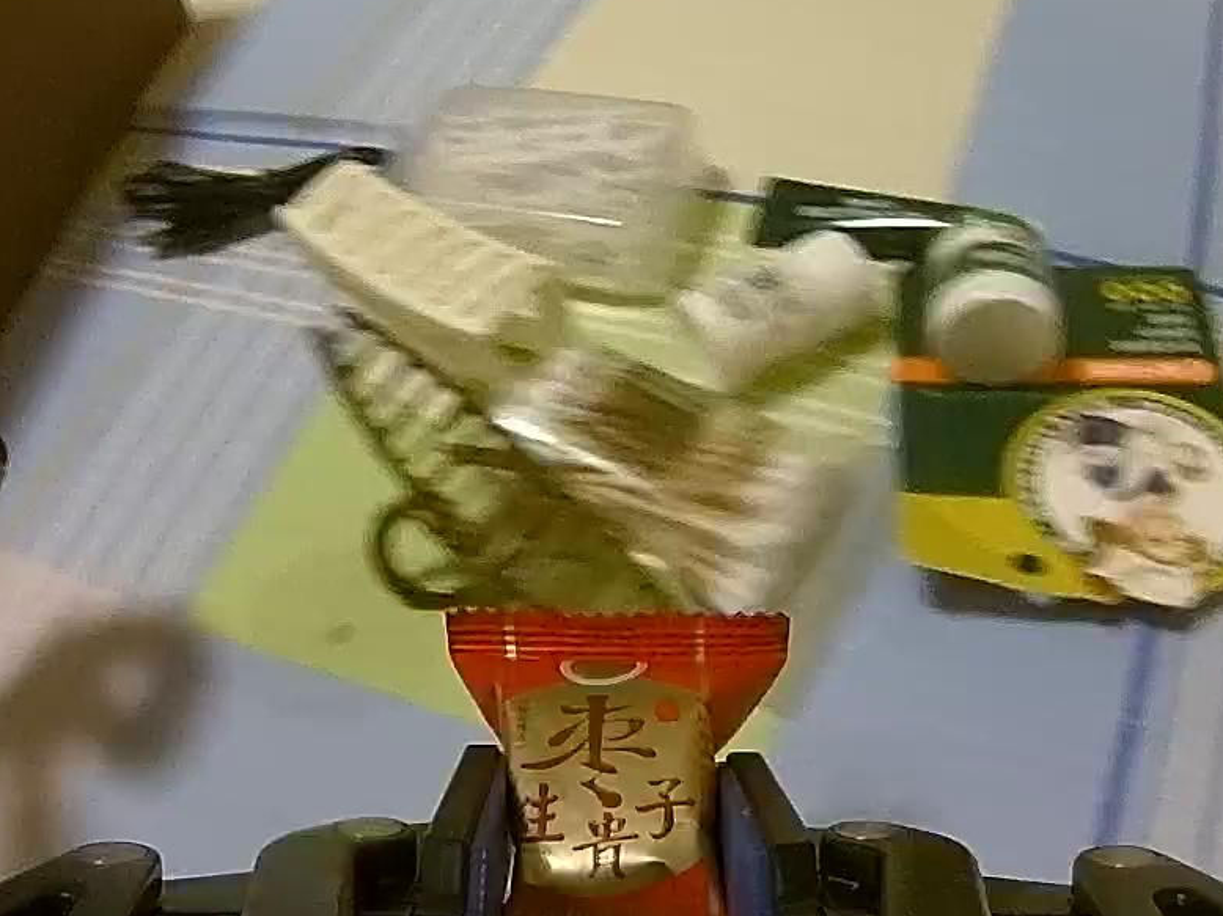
Moving straight from the camera at a steady speed, which of the red packet located at (610, 718) or the white bottle located at (775, 308) would be reached later?

the white bottle

Imagine walking toward the camera from a point far beyond both objects along its line of sight. Which would you reach first, the red packet located at (610, 718) or the white bottle located at (775, 308)?

the white bottle

Trimming the picture strip by strip from its bottom, does the white bottle located at (775, 308) survive longer than the red packet located at (610, 718)?

yes

